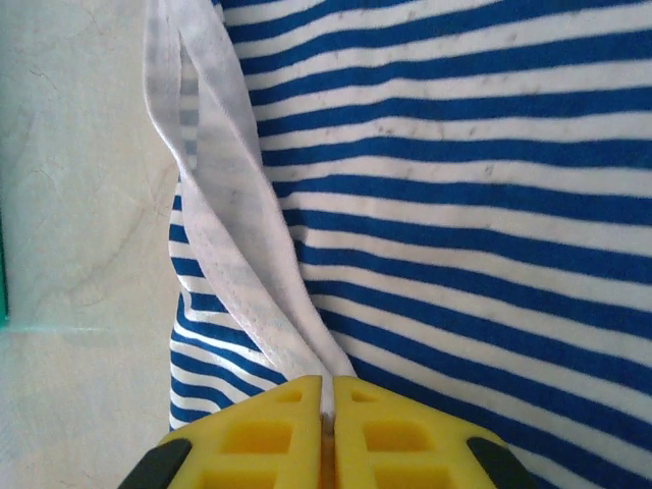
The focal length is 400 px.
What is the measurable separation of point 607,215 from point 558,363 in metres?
0.030

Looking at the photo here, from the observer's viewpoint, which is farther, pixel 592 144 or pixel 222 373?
pixel 222 373

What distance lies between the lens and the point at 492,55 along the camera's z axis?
0.273 feet

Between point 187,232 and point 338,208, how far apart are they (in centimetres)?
4.8

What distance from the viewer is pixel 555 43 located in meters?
0.076

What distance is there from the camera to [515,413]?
8.3 cm

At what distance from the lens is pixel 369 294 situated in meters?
0.104

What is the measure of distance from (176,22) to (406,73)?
0.088m

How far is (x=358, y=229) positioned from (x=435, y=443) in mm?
56

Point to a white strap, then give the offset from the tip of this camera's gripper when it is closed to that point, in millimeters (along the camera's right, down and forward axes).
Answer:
[220,219], offset (-32, -43, 28)

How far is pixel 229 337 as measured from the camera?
0.126 m

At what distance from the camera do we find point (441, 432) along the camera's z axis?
6.4 centimetres

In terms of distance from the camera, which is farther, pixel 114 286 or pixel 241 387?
pixel 114 286

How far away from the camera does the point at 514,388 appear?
0.083m

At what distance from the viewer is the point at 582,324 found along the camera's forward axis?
0.246 ft

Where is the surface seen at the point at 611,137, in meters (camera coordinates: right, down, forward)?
(0.052, -0.020, 0.071)

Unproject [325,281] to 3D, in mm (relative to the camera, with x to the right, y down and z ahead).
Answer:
(1, 10, 112)

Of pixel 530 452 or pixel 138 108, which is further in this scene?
pixel 138 108
